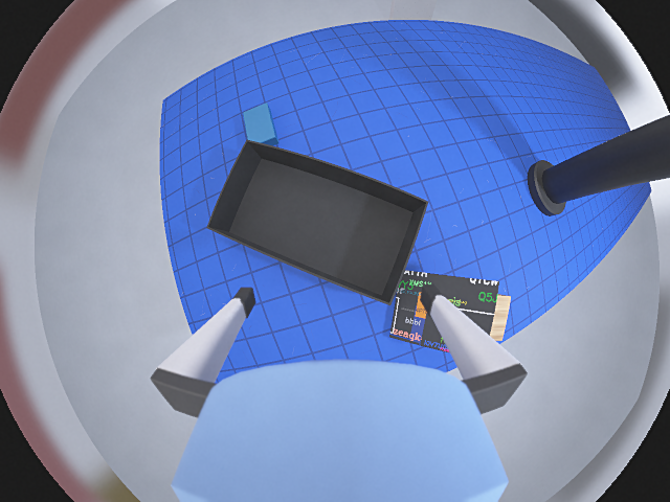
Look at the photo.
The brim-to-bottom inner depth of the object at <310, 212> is 4.7 cm.
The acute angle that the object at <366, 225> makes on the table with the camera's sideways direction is 22 deg.
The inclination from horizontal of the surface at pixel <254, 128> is 0 deg.
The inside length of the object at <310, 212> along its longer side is 20.1 cm.
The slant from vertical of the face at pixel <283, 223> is 90 deg.
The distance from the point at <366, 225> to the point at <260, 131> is 18.1 cm.
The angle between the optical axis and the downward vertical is 4 deg.
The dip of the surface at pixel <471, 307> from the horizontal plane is 37 deg.
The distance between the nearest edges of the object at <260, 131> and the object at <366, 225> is 1.0 cm.
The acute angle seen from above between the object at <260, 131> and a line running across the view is 73 deg.
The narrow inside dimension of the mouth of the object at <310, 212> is 10.3 cm.
